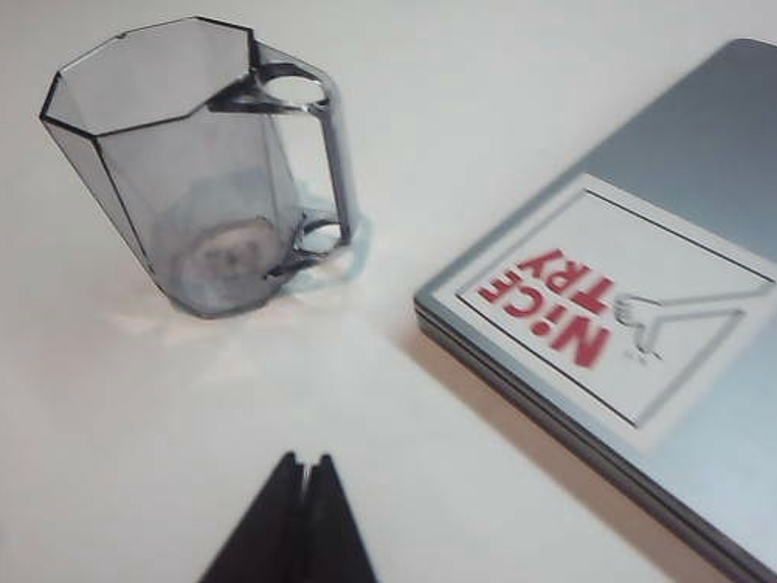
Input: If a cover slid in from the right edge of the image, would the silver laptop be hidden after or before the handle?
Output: before
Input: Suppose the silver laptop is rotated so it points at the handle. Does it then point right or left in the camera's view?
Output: left
